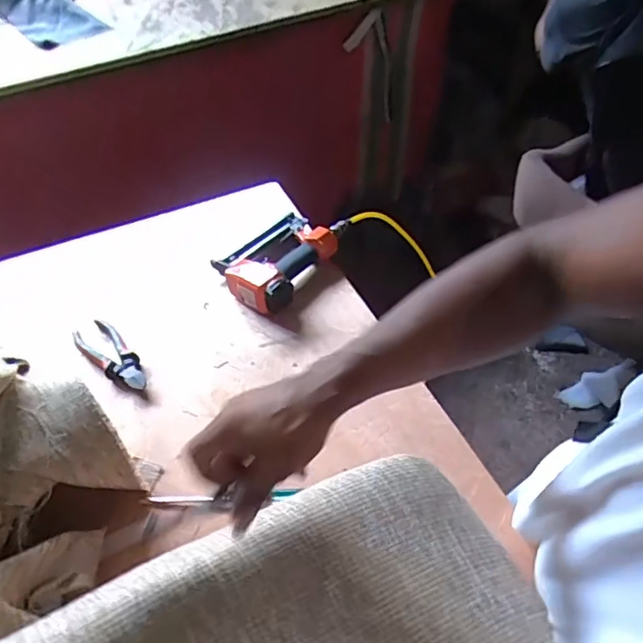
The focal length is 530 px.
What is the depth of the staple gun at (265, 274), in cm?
91.1
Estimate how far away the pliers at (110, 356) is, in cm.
79.7
